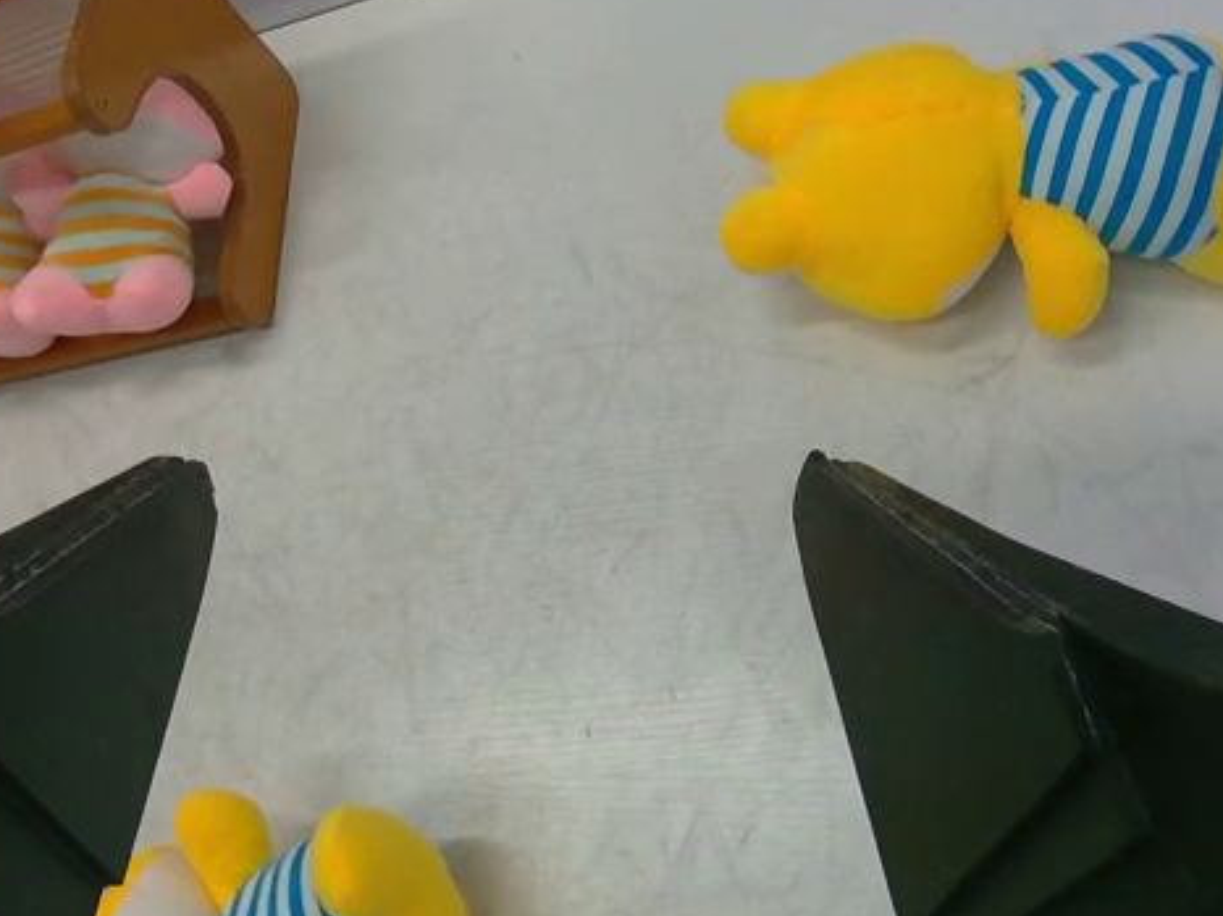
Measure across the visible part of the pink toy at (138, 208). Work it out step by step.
Actual size ≈ 11.9 cm
Opposite edges: (21, 206), (223, 211)
Size in the image = √((223 - 21)² + (211 - 206)²) = 202 px
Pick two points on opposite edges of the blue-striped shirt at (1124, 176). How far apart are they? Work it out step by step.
Actual size ≈ 7.6 cm
Opposite edges: (1124, 45), (1124, 250)
Size in the image = 250 - 45 = 205 px
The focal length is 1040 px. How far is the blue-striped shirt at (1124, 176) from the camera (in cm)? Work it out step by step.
Distance = focal length × actual size / size in the image = 1040 × 7.6 / 205 = 38.6 cm
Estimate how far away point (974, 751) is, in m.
0.10
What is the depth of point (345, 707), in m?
0.47
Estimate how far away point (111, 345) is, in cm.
61.5
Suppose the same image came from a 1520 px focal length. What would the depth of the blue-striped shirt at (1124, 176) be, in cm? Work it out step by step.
Distance = focal length × actual size / size in the image = 1520 × 7.6 / 205 = 56.4 cm
